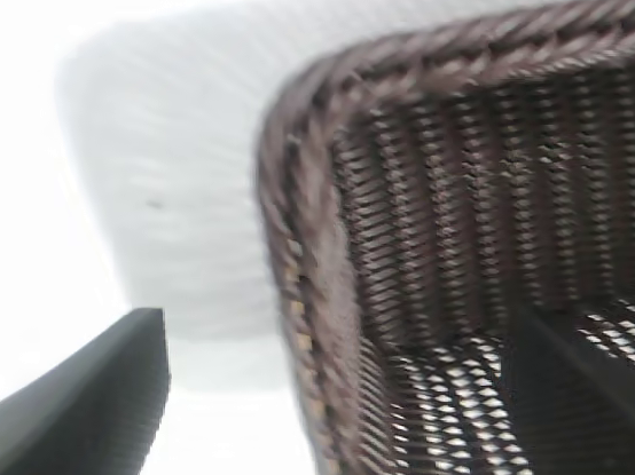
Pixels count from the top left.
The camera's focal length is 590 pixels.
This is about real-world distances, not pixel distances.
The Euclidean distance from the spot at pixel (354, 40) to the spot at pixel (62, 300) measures 7.1 inches.
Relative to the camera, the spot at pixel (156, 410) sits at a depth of 4.6 inches.
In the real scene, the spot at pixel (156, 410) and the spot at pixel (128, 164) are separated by 6.8 inches, point to point.
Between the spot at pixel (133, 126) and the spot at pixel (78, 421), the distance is 7.9 inches.
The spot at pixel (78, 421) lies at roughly 3.3 inches from the camera.
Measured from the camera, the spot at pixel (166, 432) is 12.0 inches away.
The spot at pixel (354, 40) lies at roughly 10.7 inches from the camera.
